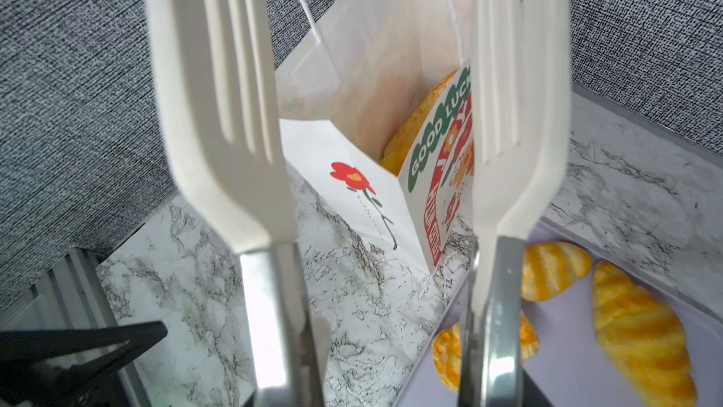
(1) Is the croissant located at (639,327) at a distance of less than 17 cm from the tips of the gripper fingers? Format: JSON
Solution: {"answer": false}
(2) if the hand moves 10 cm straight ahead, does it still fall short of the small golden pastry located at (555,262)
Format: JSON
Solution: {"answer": true}
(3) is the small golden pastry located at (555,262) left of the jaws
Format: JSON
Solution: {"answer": false}
